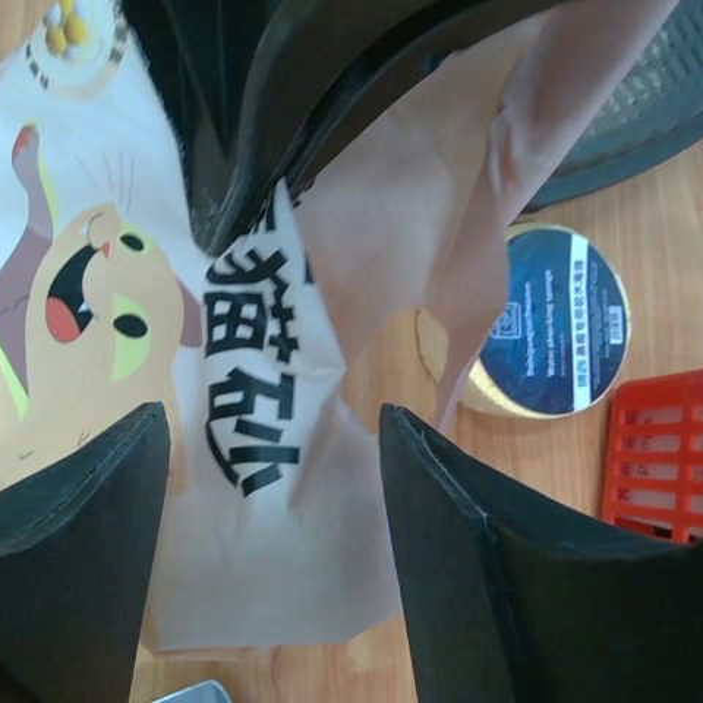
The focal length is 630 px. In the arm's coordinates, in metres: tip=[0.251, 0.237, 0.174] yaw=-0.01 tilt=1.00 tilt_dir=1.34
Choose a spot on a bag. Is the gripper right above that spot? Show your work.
Bag: at (128, 321)
Going straight down, the gripper lands at: (249, 423)
Offset right in the picture ≈ -0.024 m
Offset up in the picture ≈ 0.029 m
Picture right, in the arm's axes = (cos(yaw), sin(yaw)) = (cos(-0.01), sin(-0.01)) = (1.000, -0.010)
Picture up, in the arm's axes = (-sin(yaw), cos(yaw)) = (0.010, 1.000)
Move = offset right * picture right + offset up * picture up = -0.024 * (1.000, -0.010) + 0.029 * (0.010, 1.000) = (-0.024, 0.029) m
Target = tip + move = (0.251, 0.237) + (-0.024, 0.029) = (0.227, 0.266) m
Distance to move = sqrt((-0.024)^2 + 0.029^2) = 0.038 m
Lined up (within 0.02 m)? 0.038 >= 0.02, so no
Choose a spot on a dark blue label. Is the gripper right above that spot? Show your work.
Dark blue label: at (554, 347)
Going straight down, the gripper lands at: (249, 423)
Offset right in the picture ≈ 0.192 m
Offset up in the picture ≈ 0.032 m
Picture right, in the arm's axes = (cos(yaw), sin(yaw)) = (cos(-0.01), sin(-0.01)) = (1.000, -0.010)
Picture up, in the arm's axes = (-sin(yaw), cos(yaw)) = (0.010, 1.000)
Move = offset right * picture right + offset up * picture up = 0.192 * (1.000, -0.010) + 0.032 * (0.010, 1.000) = (0.192, 0.030) m
Target = tip + move = (0.251, 0.237) + (0.192, 0.030) = (0.443, 0.267) m
Distance to move = sqrt(0.192^2 + 0.030^2) = 0.194 m
Lined up (within 0.02 m)? 0.194 >= 0.02, so no
